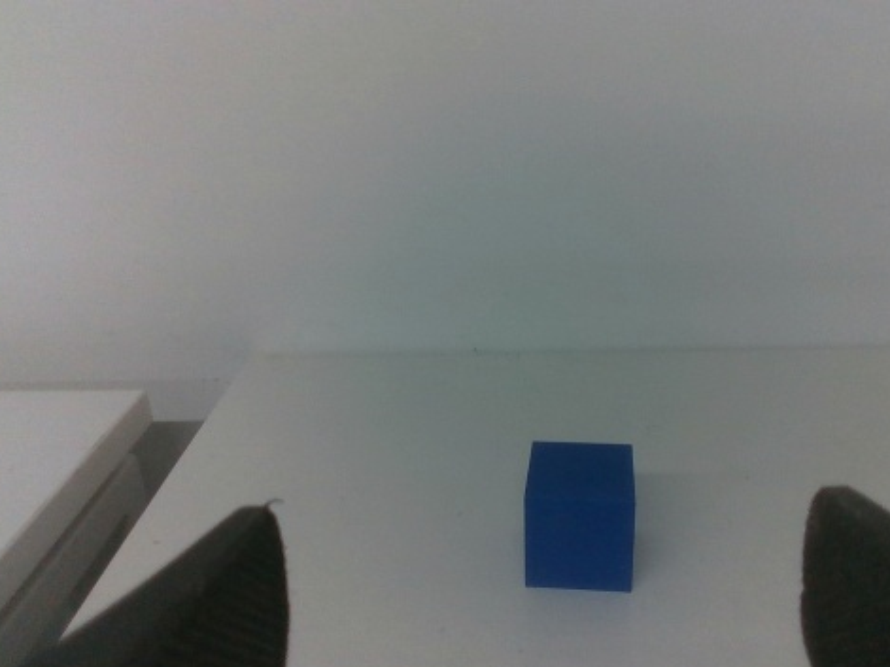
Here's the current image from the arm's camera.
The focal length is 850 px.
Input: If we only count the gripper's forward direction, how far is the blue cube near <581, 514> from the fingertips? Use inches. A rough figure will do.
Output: 9
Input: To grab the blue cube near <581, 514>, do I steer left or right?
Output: right
